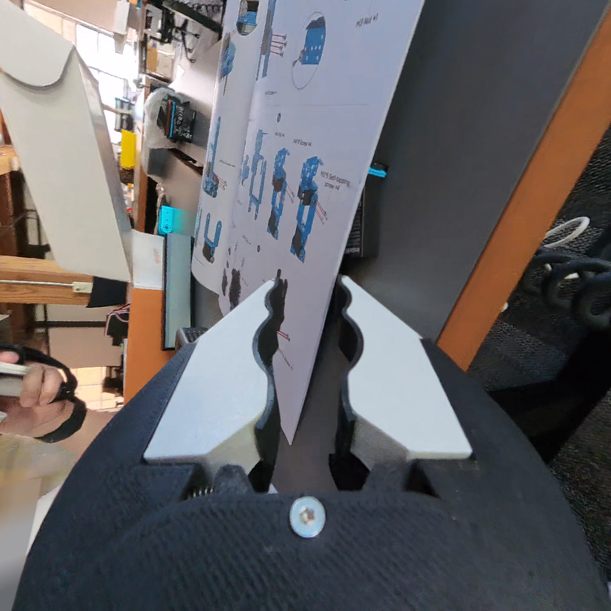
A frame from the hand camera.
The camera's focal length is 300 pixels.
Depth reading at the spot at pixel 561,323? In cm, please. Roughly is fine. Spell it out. Sixty-four centimetres.
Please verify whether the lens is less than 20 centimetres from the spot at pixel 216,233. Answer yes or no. No.
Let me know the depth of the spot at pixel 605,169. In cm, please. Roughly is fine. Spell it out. Fifty-eight centimetres.
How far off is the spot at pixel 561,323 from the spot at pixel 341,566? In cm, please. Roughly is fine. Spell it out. Eighty-one centimetres.
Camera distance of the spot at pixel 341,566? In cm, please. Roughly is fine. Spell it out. Four centimetres.
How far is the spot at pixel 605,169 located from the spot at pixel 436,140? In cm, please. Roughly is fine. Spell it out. Seventy-five centimetres.
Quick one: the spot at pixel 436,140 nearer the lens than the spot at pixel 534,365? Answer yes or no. Yes.
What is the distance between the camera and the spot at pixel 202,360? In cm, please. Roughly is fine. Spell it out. Nine centimetres.
